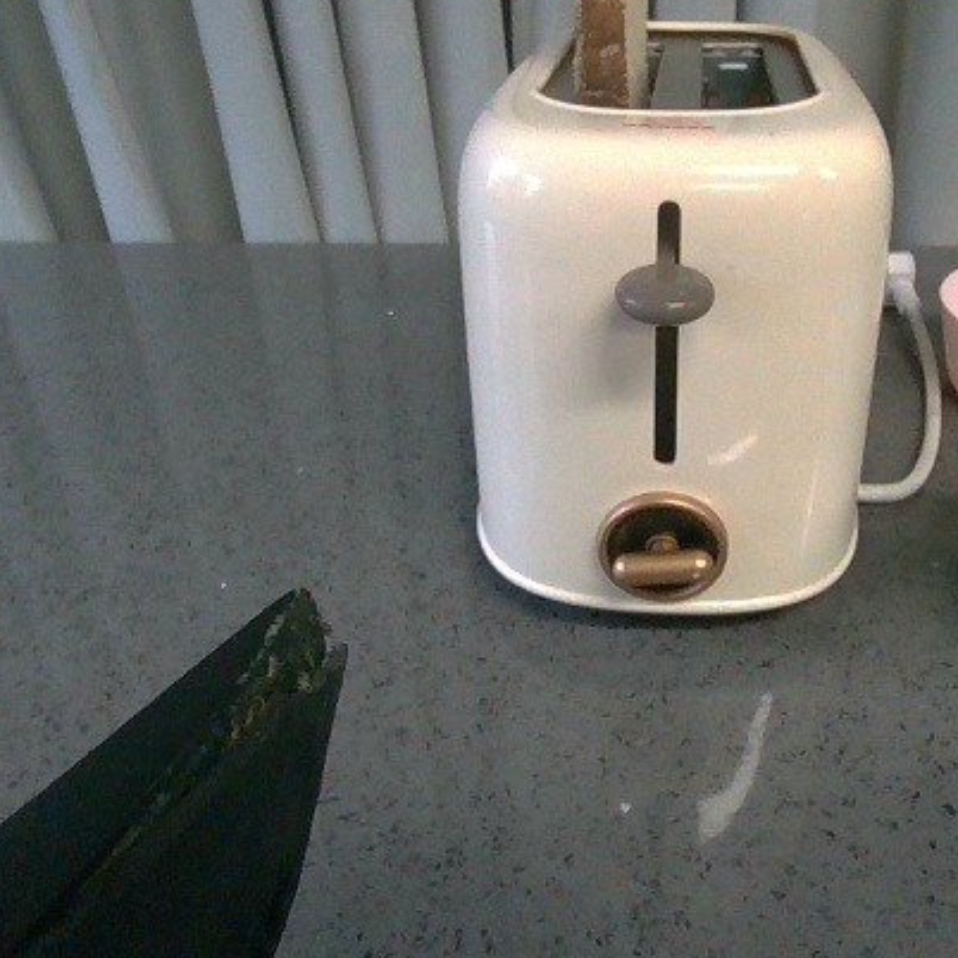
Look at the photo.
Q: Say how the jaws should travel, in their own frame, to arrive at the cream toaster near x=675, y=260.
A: right 0.2 inches, down 0.9 inches, forward 6.0 inches
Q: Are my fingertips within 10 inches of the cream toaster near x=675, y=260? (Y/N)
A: Y
